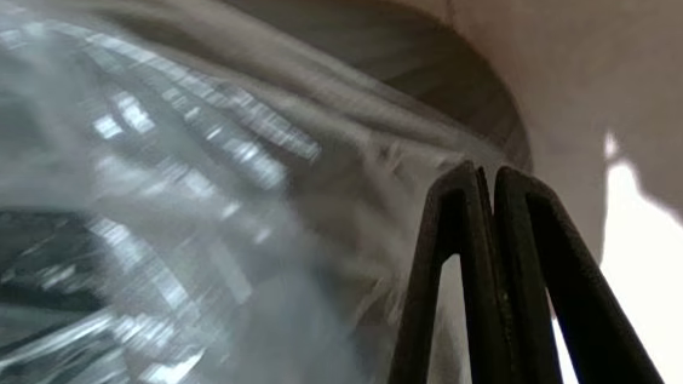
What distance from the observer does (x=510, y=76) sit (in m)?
0.385

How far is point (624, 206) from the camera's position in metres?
0.380

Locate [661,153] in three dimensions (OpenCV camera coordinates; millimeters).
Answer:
(156, -19, 366)

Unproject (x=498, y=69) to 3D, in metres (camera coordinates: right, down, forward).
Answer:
(0.079, -0.061, 0.387)

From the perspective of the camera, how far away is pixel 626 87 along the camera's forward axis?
0.365 m

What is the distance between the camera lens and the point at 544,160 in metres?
0.390

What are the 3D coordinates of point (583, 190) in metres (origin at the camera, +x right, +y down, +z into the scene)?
(0.122, -0.001, 0.386)

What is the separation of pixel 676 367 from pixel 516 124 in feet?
0.508

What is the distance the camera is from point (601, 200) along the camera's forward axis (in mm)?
383

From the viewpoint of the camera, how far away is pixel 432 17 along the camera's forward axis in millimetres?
392

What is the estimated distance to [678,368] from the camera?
15.37 inches

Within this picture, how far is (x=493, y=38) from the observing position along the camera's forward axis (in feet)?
1.259

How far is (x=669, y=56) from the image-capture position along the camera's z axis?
35.3cm
